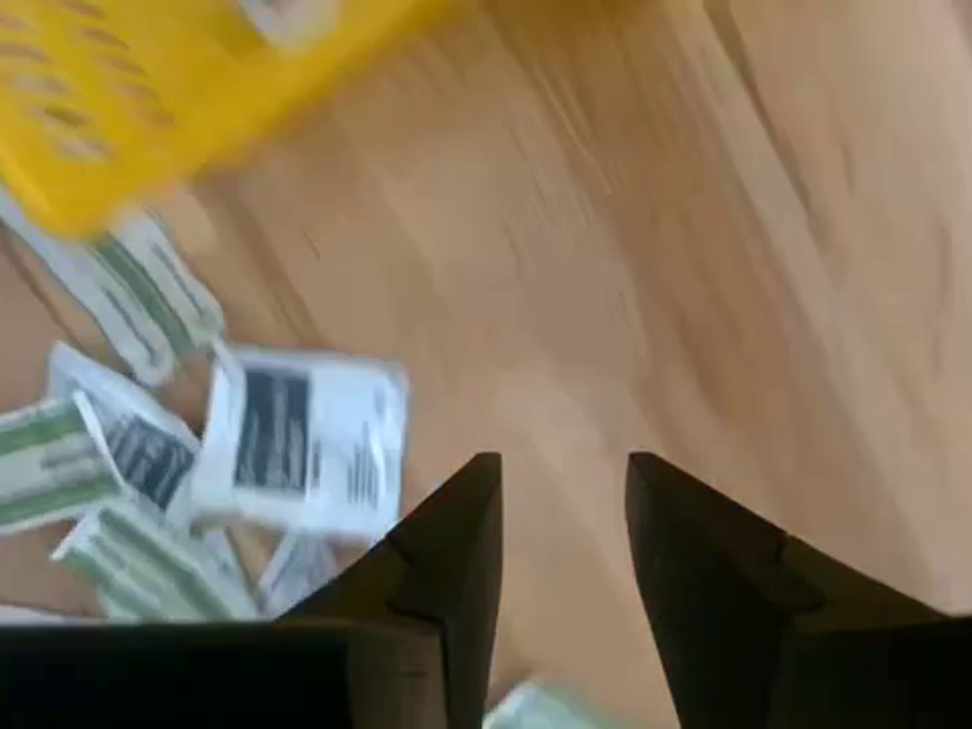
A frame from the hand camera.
If we want the gripper farther from the green-striped strip at [49, 426], do we nudge it right or left?
Answer:
right
Which is the closer of the green-striped packet at [9, 474] and the yellow basket at [104, 92] to the gripper's fingertips?
Answer:
the yellow basket
Considering only the image's vertical axis, to reach the yellow basket at [104, 92], which way does the green-striped strip at [49, 426] need to move?
Answer:
up
Does 7 in of forward motion overshoot the green-striped strip at [49, 426], in terms of where the gripper's fingertips end up? (yes/no)
Answer:
yes
